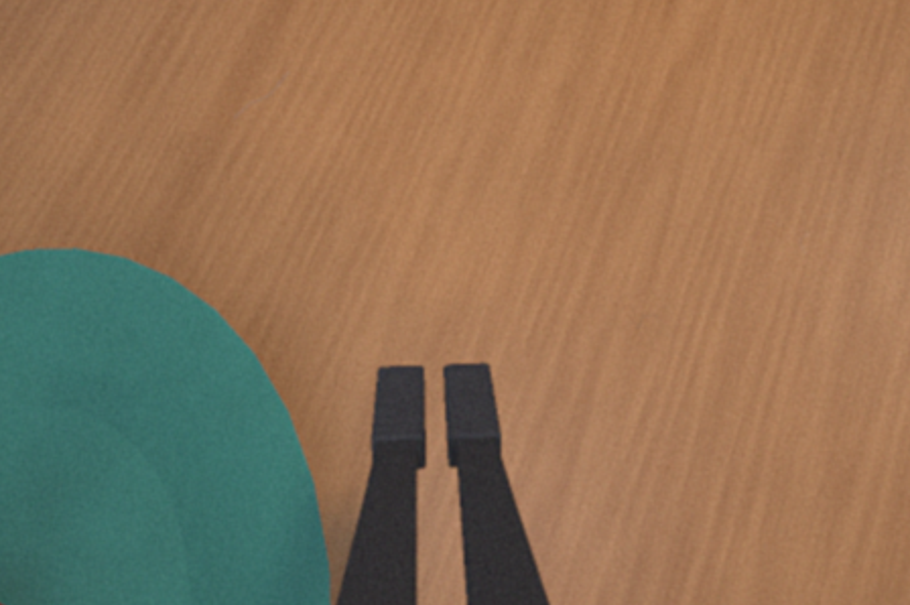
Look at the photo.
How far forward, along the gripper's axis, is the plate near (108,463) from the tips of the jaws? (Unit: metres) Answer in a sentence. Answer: The plate near (108,463) lies ahead of the gripper tips, along the gripper axis, by 0.052 metres.
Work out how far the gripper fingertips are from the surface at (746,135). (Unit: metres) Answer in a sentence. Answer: From the fingertips, the distance to the surface at (746,135) comes to 0.118 metres.
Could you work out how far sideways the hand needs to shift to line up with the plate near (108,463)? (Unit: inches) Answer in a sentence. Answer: The side-to-side move that centers the gripper on the plate near (108,463) is 3.8 inches left.
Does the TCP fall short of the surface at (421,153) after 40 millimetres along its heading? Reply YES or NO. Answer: YES
